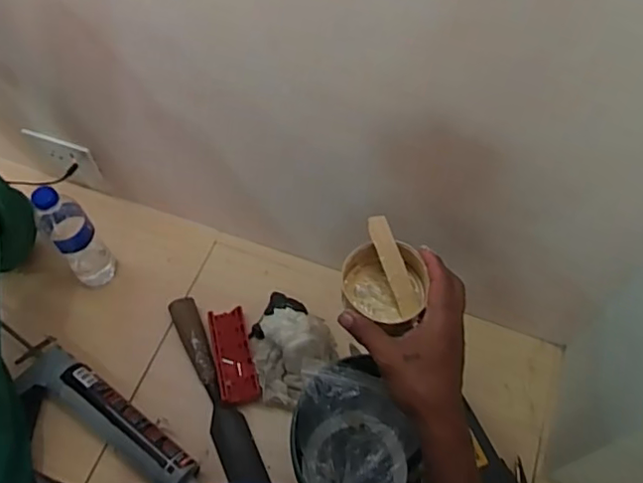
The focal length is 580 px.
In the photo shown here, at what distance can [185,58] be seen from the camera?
0.65 meters

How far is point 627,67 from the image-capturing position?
0.45m

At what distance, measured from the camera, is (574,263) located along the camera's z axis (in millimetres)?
691

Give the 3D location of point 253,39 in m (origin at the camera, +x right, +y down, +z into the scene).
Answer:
(-0.069, -0.205, 0.590)

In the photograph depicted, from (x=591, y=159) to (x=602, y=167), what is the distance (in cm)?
1.2

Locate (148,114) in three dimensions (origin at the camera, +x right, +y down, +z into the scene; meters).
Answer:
(-0.226, -0.165, 0.760)

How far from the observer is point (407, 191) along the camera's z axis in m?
0.70

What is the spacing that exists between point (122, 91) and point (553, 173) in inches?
20.52

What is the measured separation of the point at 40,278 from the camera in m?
0.89

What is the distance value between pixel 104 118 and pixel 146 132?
0.209ft

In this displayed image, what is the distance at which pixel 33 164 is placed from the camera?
0.96 metres

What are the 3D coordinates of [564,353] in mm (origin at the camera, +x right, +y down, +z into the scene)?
(342, 157, 821)

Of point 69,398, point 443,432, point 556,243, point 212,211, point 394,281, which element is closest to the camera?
point 443,432

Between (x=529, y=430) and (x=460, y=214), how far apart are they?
310mm

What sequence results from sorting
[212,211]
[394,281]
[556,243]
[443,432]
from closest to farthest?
1. [443,432]
2. [394,281]
3. [556,243]
4. [212,211]

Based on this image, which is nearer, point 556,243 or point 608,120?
point 608,120

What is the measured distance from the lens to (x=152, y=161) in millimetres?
852

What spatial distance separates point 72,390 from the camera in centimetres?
75.9

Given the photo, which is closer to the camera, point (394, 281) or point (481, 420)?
point (394, 281)

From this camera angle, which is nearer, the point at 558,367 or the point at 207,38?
the point at 207,38

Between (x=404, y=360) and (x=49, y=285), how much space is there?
628 millimetres

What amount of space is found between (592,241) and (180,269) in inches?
23.28

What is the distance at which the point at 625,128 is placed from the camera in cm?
49.2
